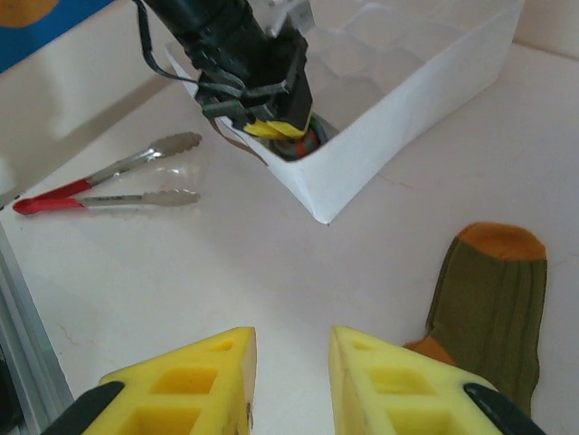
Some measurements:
**Question:** How much distance lies between the white box at (407, 100) and the surface at (377, 117), point to point (metres)? Answer in a sentence.
**Answer:** From the white box at (407, 100) to the surface at (377, 117) it is 0.046 m.

**Question:** Where along the depth axis is the surface at (39, 388), counting from the camera (metres)? Answer in a sentence.
**Answer:** The estimated depth of the surface at (39, 388) from the camera is 0.382 m.

**Question:** Which sits in front relative to the camera, the white box at (407, 100) or the surface at (50, 26)? Answer in a sentence.
**Answer:** Of the white box at (407, 100) and the surface at (50, 26), nearest the camera position is the white box at (407, 100).

**Question:** How far from the camera would you say the surface at (530, 371) is (metres)? Answer in a sentence.
**Answer:** Measured from the camera, the surface at (530, 371) is 0.278 m away.

**Question:** What's the camera depth reading for the surface at (428, 231) (metres)? Answer in a sentence.
**Answer:** From the lens, the surface at (428, 231) is about 0.373 m away.

**Question:** how far past the surface at (377, 117) is the surface at (206, 180), depth-wise
Measure in metres. Answer in a sentence.
**Answer:** Along the optical axis, the surface at (206, 180) is offset behind the surface at (377, 117) by 0.142 m.

**Question:** How far back from the lens is the surface at (375, 203) (metres)? Answer in a sentence.
**Answer:** From the lens, the surface at (375, 203) is about 0.407 m away.

